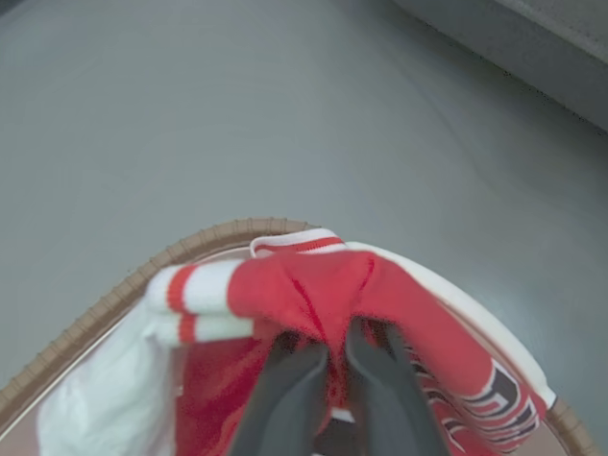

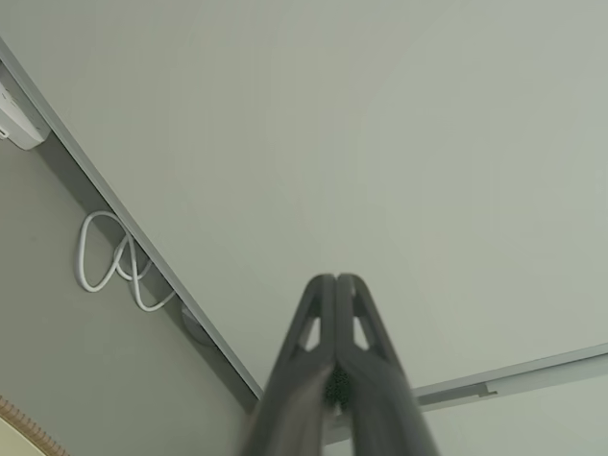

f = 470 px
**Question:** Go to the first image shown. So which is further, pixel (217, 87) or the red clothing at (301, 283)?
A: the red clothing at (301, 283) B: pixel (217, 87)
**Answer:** B

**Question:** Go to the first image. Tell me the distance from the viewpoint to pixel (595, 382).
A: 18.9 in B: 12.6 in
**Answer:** B

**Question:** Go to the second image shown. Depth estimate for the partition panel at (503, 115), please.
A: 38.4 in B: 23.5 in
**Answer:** B

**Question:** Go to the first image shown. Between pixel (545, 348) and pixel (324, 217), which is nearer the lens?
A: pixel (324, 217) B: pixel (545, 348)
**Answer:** B

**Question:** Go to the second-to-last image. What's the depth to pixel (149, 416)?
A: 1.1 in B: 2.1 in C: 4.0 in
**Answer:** C

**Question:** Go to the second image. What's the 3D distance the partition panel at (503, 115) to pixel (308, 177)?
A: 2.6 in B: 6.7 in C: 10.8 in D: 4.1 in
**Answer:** C

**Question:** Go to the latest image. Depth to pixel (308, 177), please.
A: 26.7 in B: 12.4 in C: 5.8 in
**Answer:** A

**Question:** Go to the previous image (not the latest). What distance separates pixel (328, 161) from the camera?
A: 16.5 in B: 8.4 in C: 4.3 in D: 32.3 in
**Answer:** A

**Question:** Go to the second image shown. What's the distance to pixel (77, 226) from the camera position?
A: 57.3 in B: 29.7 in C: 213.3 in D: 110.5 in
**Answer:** B

